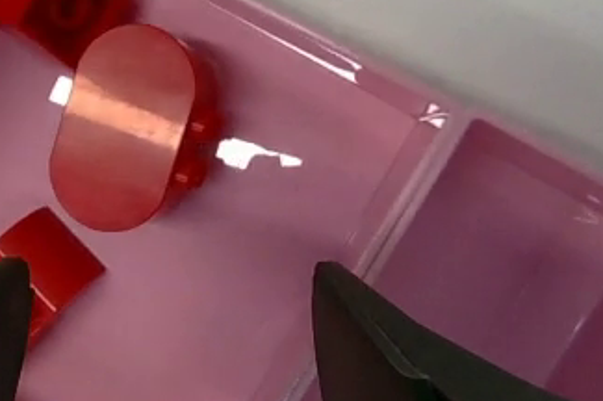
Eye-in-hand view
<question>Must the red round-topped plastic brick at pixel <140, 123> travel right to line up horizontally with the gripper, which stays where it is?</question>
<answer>yes</answer>
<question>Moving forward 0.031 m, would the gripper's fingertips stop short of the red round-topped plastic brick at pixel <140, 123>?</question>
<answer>yes</answer>
